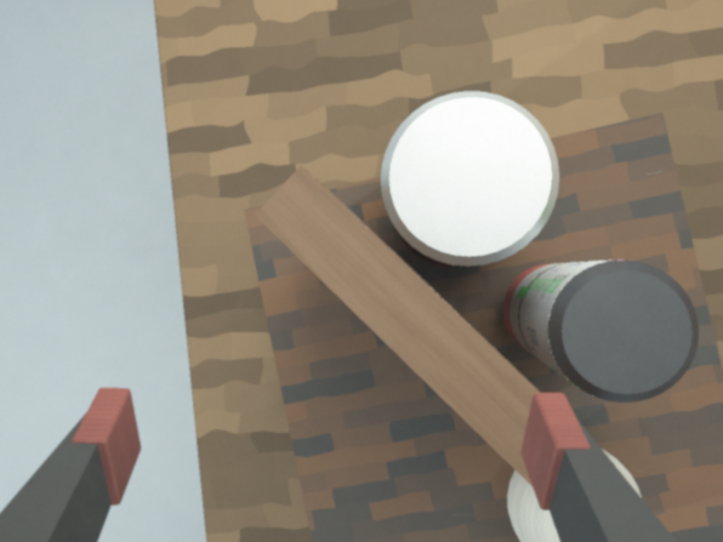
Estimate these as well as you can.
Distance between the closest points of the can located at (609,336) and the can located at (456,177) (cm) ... 1.8 cm
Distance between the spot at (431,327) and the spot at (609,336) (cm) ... 6.6 cm
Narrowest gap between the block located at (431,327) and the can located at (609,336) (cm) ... 1.1 cm
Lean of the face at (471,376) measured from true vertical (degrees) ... 90°
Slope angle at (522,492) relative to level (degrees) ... 67°
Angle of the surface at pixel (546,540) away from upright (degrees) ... 52°
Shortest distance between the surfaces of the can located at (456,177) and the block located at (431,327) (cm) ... 0.7 cm
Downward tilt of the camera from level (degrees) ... 85°
